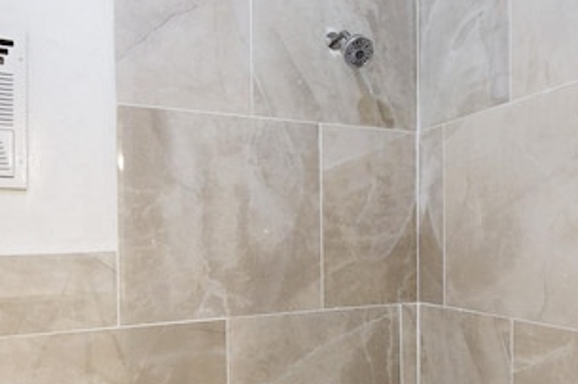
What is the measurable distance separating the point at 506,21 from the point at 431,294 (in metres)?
0.80

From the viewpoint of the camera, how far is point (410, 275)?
1.59 m

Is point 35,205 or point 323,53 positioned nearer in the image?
point 35,205

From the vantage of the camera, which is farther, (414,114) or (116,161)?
(414,114)

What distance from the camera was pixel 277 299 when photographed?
1.42 m

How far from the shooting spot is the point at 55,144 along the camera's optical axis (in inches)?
50.2

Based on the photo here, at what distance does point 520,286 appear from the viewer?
121 centimetres

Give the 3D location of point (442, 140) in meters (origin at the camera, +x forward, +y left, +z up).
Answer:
(1.53, -0.47, 0.15)

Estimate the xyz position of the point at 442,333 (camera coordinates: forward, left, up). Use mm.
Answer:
(1473, -468, -432)

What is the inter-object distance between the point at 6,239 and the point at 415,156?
1.16 meters

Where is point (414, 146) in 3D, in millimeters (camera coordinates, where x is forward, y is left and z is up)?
(1640, -411, 142)

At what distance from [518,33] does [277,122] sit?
26.2 inches

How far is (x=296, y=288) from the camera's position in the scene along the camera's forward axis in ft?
4.75

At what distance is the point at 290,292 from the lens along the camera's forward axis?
144 centimetres

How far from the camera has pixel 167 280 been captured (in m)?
1.32

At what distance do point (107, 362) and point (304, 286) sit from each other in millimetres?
549

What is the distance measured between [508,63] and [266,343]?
3.24 ft

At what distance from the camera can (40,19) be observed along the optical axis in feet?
4.23

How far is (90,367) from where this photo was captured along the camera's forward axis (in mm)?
1239

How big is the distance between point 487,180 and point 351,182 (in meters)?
0.40
